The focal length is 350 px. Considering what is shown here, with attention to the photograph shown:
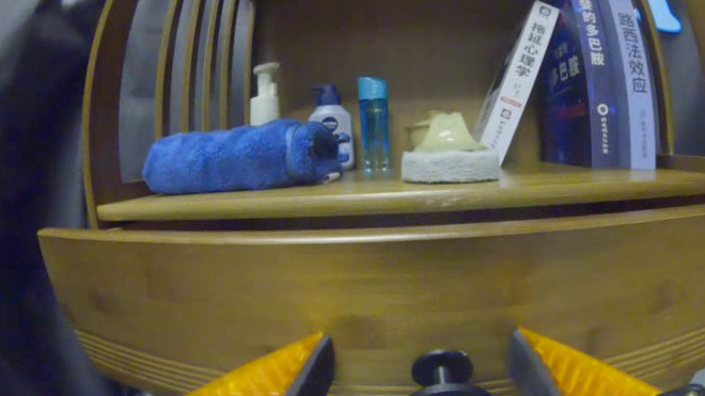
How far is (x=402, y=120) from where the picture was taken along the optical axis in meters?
0.527

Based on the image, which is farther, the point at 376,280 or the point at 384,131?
the point at 384,131

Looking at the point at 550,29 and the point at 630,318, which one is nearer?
the point at 630,318

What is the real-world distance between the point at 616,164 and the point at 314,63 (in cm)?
47.1

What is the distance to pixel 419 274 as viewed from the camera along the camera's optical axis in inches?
5.67

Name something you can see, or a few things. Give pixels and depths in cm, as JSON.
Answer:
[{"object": "knob", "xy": [444, 395], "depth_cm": 11.2}, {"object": "rolled towel", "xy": [230, 157], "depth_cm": 26.6}, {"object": "drawer", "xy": [412, 290], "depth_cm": 14.5}, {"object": "sponge", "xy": [451, 164], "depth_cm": 22.2}]

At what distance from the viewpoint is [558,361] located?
0.333 ft

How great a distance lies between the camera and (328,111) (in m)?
0.469

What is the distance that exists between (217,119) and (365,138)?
20.8cm

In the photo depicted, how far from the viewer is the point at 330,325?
5.98 inches

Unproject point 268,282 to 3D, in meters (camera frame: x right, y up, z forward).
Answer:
(-0.040, -0.044, 0.155)

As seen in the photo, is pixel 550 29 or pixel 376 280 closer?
pixel 376 280

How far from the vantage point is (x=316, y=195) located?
0.677 ft

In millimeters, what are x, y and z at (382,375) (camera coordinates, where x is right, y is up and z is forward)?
(11, -99, 150)

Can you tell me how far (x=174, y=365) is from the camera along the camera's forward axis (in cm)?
17.1

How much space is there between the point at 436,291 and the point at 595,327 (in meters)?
0.089

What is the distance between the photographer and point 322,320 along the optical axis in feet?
0.500

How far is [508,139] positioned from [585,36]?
16.8 cm
